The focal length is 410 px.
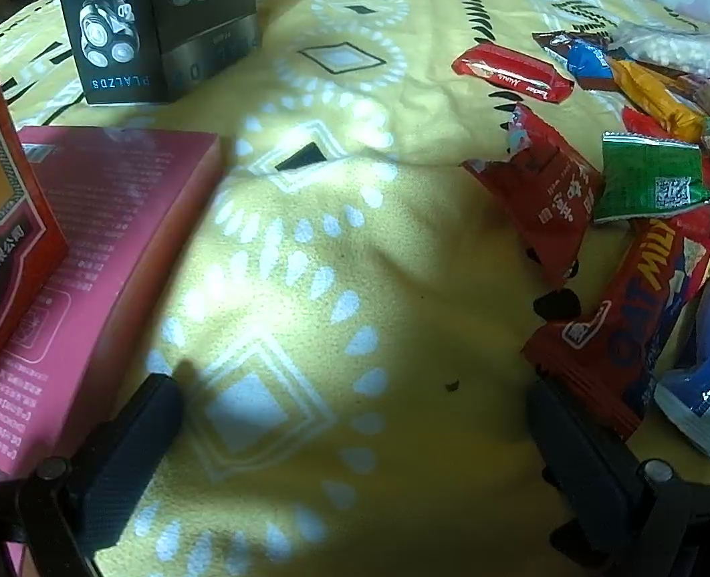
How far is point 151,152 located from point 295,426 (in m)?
0.114

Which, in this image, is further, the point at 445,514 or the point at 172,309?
the point at 172,309

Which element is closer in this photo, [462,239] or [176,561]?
[176,561]

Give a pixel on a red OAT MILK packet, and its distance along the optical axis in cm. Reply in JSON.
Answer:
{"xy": [632, 313], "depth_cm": 9.6}

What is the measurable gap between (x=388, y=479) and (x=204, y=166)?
0.119 m

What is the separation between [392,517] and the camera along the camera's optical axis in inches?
3.15

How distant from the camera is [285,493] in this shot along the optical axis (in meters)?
0.083

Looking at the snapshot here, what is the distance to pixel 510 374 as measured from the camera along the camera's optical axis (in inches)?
3.89

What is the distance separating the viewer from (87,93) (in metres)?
0.179

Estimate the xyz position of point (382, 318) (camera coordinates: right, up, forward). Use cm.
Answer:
(0.7, -0.8, 11.0)

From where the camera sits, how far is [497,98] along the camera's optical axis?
18.1cm

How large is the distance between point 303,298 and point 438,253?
4.2 centimetres

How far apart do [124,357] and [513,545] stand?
0.112 metres

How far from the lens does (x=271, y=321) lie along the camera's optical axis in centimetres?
11.0

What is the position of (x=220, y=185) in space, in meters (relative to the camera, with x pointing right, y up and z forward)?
(-0.050, 0.038, 0.145)

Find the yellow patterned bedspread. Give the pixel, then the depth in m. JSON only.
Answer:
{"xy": [353, 260], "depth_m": 0.122}

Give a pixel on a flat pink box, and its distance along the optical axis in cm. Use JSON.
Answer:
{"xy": [85, 260], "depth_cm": 10.8}

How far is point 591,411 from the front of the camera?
8.5cm

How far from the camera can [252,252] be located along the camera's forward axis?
0.125 meters

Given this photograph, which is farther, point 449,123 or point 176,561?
point 449,123
